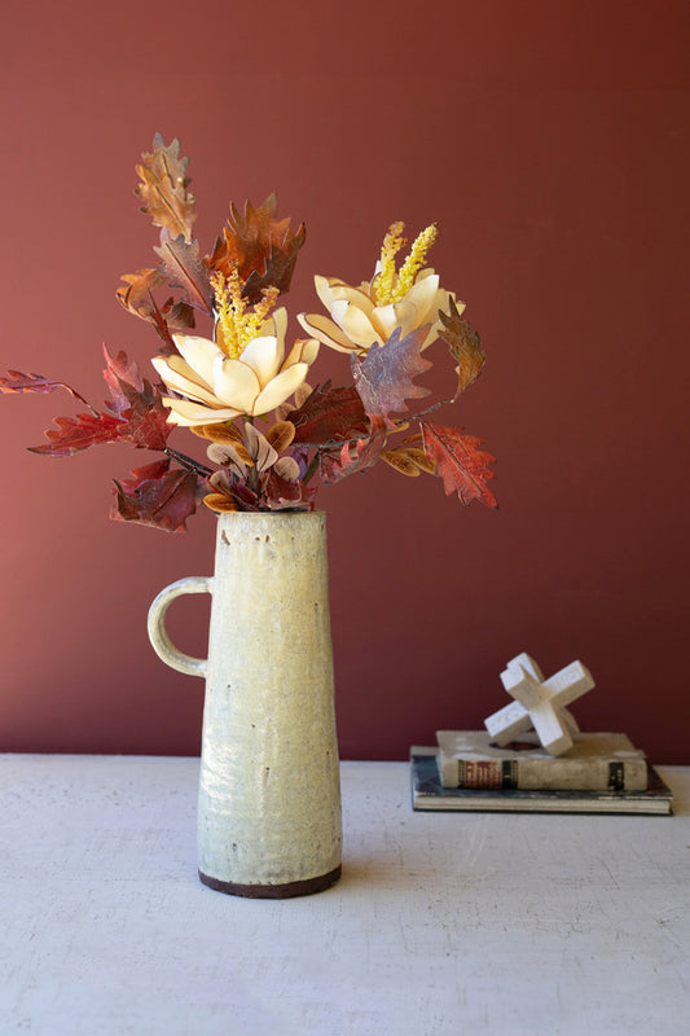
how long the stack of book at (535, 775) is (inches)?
It's about 10.6in long.
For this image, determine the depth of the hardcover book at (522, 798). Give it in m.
The depth is 1.692m.
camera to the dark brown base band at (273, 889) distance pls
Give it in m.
It's roughly 1.443m from the lens.
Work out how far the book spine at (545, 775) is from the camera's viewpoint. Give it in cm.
Somewhere near 171.8cm.
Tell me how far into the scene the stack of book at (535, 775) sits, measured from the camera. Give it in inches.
That's 67.6in.
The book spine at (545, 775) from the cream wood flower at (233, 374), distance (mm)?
~610mm
